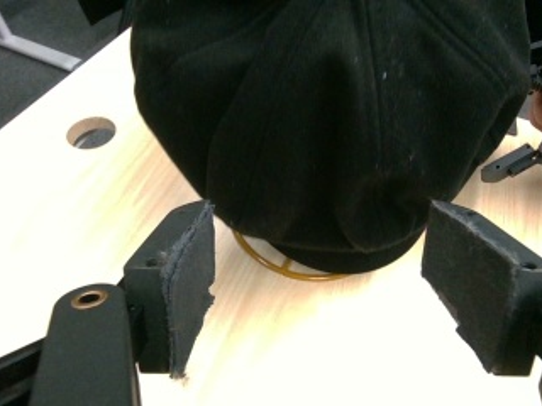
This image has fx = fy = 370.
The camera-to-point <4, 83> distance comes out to one hundred forty-seven centimetres.
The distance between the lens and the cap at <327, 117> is sixteen centimetres.
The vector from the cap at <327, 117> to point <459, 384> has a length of twenty-four centimetres.
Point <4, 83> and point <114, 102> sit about one hundred thirty-eight centimetres from each other.
